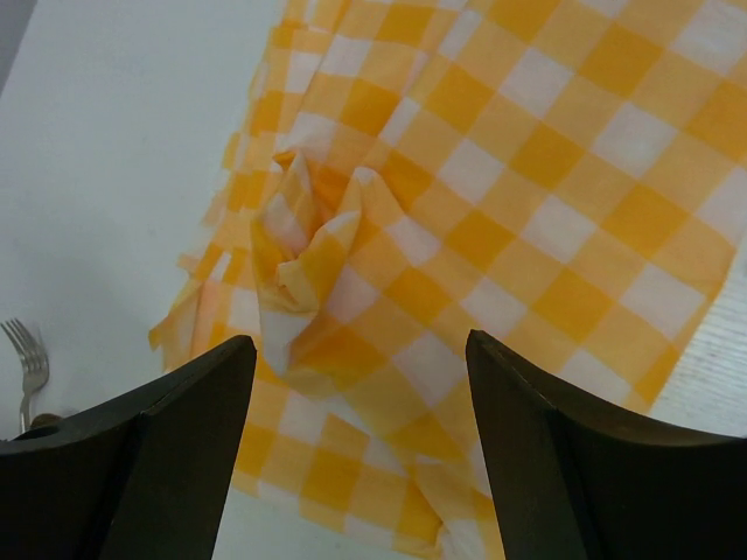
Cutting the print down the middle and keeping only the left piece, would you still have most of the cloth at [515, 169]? no
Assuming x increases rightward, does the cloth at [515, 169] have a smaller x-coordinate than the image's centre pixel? no
